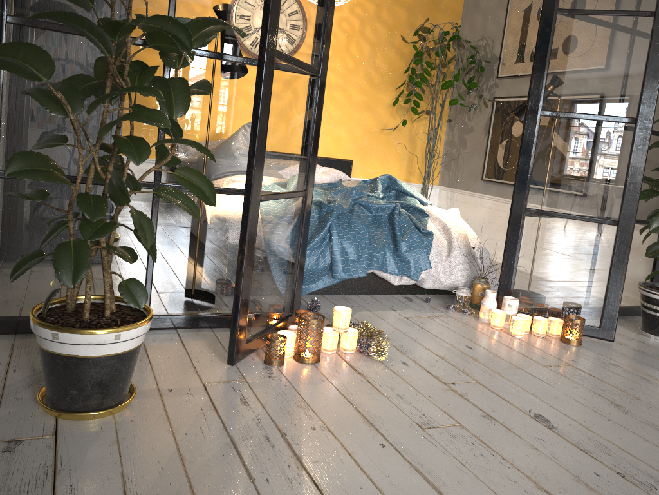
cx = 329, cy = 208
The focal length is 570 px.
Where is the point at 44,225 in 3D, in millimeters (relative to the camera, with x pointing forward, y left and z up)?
(2272, 1136, -67)

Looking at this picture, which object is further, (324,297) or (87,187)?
(324,297)

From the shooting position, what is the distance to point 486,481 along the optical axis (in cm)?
163

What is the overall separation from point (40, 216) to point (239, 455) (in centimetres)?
128

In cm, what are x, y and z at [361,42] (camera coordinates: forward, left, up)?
(561, -31, 163)

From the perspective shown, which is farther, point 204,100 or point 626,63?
point 626,63

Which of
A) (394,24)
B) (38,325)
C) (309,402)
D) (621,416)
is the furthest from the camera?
(394,24)

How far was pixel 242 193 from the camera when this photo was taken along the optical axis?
2.58m

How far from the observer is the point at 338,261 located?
10.6ft

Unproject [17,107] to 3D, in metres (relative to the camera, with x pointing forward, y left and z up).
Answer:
(2.17, 1.19, 0.39)

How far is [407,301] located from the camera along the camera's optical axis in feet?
11.5

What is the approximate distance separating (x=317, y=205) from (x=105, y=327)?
182 cm

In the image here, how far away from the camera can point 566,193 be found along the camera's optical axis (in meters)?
3.17

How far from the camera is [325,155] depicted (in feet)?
18.5

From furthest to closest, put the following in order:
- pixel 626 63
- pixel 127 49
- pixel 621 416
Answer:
pixel 626 63
pixel 621 416
pixel 127 49

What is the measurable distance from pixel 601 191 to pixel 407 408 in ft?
5.93

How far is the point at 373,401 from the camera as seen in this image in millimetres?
2062

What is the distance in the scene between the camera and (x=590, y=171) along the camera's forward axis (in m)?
3.12

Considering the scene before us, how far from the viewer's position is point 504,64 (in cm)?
540

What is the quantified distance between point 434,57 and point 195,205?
4.66 m

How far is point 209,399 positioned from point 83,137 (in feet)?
3.78

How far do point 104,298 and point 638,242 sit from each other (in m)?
3.37

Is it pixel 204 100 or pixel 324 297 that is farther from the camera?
pixel 324 297
